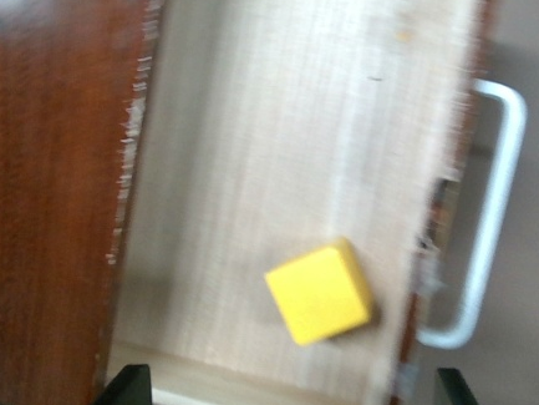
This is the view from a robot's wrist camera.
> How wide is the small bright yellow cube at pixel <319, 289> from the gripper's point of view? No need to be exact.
6cm
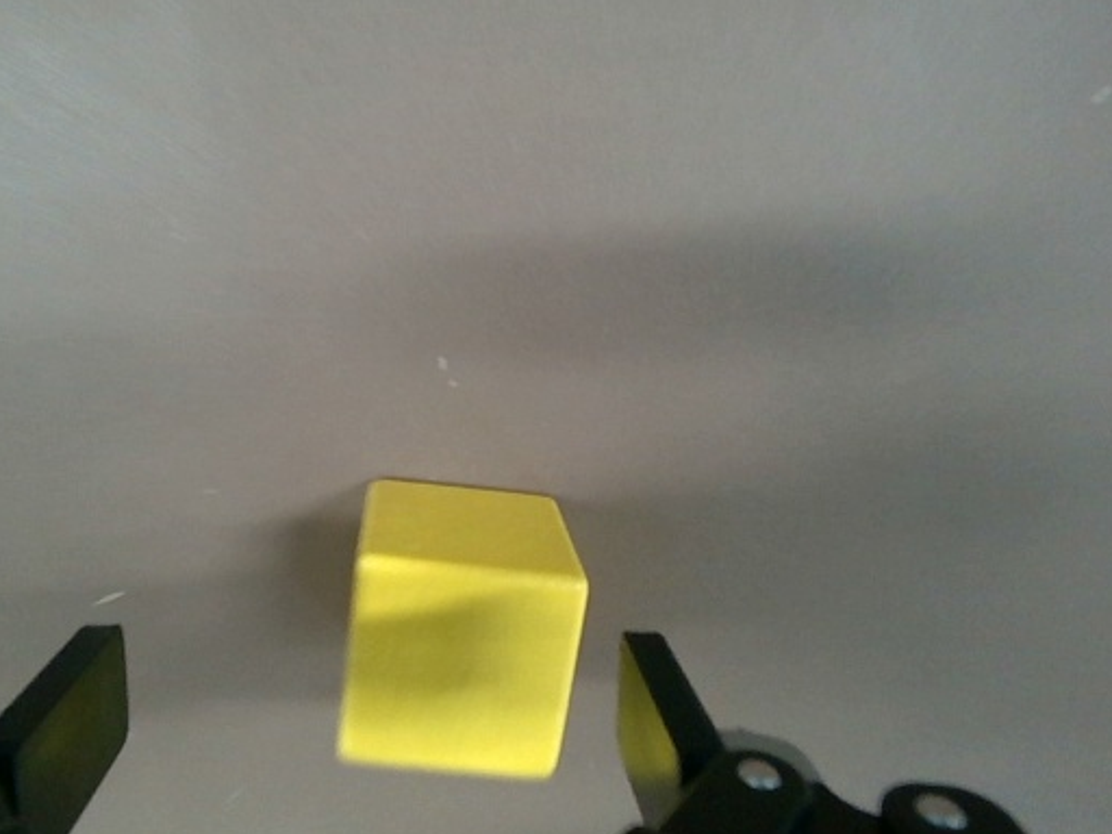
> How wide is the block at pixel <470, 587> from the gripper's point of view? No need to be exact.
5cm
